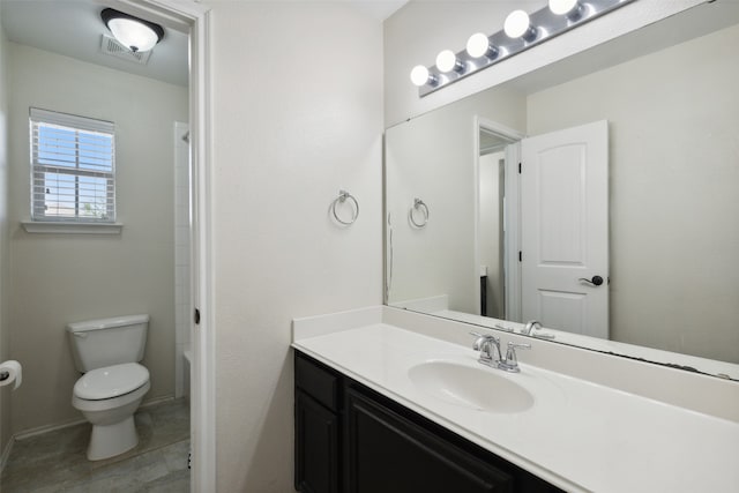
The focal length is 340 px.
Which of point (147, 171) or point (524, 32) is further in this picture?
point (147, 171)

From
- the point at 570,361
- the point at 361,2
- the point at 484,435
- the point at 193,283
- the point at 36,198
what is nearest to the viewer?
the point at 484,435

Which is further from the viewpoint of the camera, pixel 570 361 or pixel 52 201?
pixel 52 201

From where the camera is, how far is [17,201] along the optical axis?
6.66 ft

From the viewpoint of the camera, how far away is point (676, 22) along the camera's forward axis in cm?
92

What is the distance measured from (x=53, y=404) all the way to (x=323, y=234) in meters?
2.18

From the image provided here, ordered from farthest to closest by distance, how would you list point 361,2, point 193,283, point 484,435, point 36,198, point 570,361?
point 36,198 > point 361,2 > point 193,283 > point 570,361 > point 484,435

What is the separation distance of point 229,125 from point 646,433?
5.21 feet

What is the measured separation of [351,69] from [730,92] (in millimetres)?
1388

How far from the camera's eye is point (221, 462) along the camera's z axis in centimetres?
131

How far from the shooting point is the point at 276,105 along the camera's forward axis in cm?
144

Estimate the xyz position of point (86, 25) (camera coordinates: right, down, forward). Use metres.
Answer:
(-1.55, -1.21, 1.83)

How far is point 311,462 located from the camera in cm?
137

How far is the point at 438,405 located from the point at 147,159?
8.58ft

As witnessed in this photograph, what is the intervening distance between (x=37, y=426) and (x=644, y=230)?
3325 millimetres

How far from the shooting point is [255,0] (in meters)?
1.36

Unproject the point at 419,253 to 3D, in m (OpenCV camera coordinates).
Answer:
(0.25, 0.03, 1.68)

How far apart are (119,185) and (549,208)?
268 cm

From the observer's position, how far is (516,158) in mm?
1274

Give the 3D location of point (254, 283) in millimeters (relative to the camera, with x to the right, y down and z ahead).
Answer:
(-473, 152, 1383)

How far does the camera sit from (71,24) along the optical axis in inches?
71.9

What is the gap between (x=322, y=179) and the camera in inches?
61.6

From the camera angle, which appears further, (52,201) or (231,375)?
(52,201)
